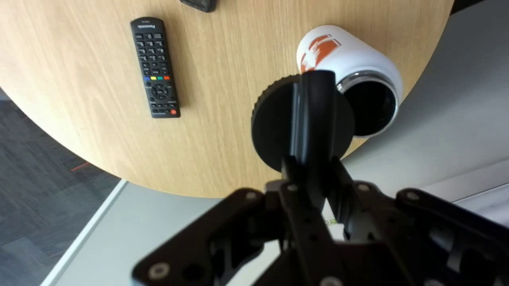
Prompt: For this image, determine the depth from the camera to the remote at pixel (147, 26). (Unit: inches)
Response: 16.7

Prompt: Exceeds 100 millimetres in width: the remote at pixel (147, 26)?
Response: no

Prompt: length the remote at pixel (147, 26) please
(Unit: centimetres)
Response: 15.4

